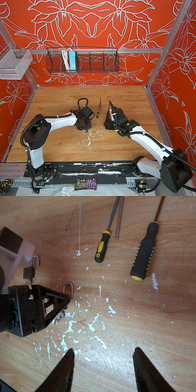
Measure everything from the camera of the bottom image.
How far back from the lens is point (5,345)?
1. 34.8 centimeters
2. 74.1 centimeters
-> 1.
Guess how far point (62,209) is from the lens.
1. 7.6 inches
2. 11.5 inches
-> 2.
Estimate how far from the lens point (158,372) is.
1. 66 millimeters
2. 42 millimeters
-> 1.
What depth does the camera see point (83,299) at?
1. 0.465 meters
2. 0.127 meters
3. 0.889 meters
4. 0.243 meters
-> 4.
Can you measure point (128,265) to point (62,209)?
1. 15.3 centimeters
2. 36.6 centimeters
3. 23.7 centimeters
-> 3.
